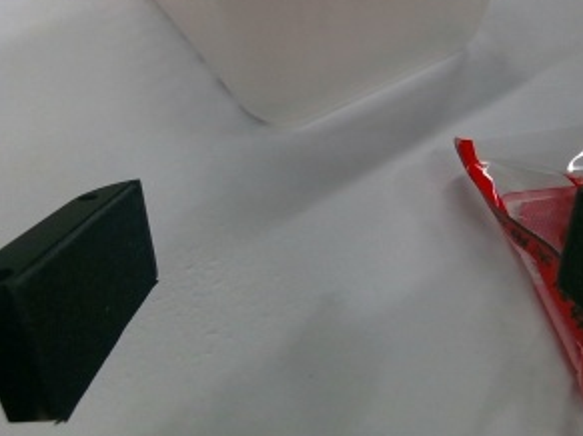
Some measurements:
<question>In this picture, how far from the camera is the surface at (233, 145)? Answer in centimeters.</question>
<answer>19.4 cm.</answer>
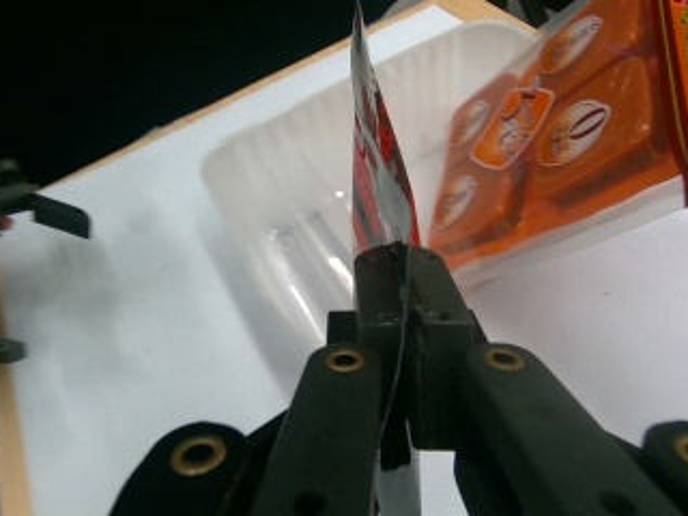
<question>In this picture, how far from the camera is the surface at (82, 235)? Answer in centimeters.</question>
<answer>33.9 cm.</answer>
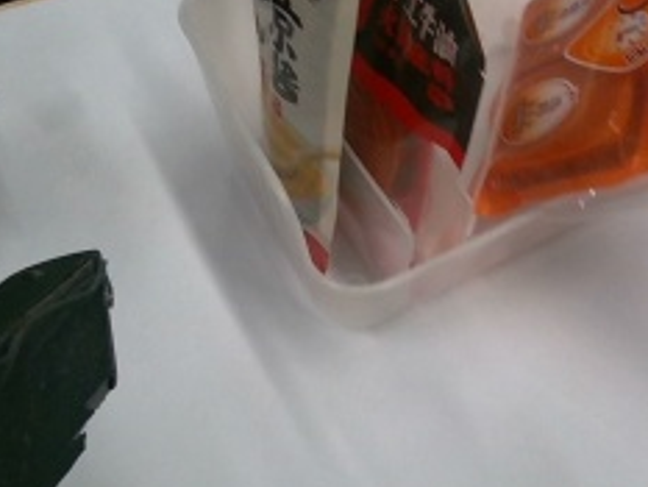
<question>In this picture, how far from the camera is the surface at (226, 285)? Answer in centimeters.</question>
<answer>28.0 cm.</answer>
